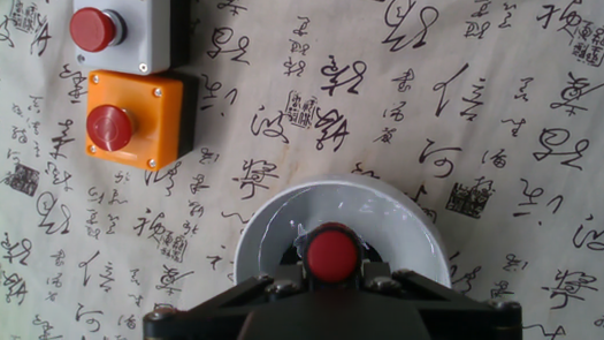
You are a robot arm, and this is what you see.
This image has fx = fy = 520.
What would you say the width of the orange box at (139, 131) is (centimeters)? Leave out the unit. 9.4
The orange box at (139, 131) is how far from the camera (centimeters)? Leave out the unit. 45.4
